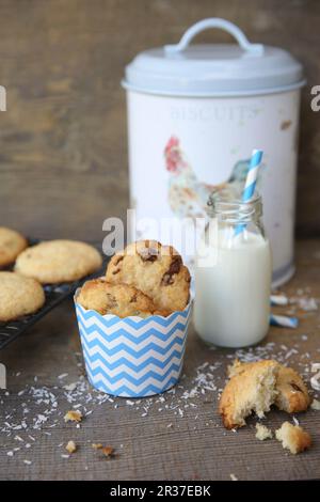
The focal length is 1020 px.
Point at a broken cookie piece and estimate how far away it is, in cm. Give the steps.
Pixel: (260, 391)
Edge pixels: (220, 399), (303, 382)
Size in pixels = sqrt((303 - 220)^2 + (399 - 382)^2) = 85 px
Actual size ≈ 6.1 cm
Depth = focal length * actual size / size in pixels = 1020 * 6.1 / 85 = 73.2 cm
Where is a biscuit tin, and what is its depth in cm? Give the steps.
Pixel: (212, 134)
Edge pixels: (191, 260), (208, 20)
Size in pixels = sqrt((208 - 191)^2 + (260 - 20)^2) = 241 px
Actual size ≈ 20.8 cm
Depth = focal length * actual size / size in pixels = 1020 * 20.8 / 241 = 88.0 cm
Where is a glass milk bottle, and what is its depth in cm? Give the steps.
Pixel: (233, 273)
Edge pixels: (230, 346), (235, 200)
Size in pixels = sqrt((235 - 230)^2 + (346 - 200)^2) = 146 px
Actual size ≈ 11.8 cm
Depth = focal length * actual size / size in pixels = 1020 * 11.8 / 146 = 82.4 cm
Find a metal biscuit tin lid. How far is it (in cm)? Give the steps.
Pixel: (213, 67)
Edge pixels: (126, 67), (301, 65)
Size in pixels = sqrt((301 - 126)^2 + (67 - 65)^2) = 175 px
Actual size ≈ 14.9 cm
Depth = focal length * actual size / size in pixels = 1020 * 14.9 / 175 = 86.8 cm
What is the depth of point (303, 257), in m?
1.03
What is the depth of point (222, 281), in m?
0.82
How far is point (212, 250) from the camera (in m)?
0.82
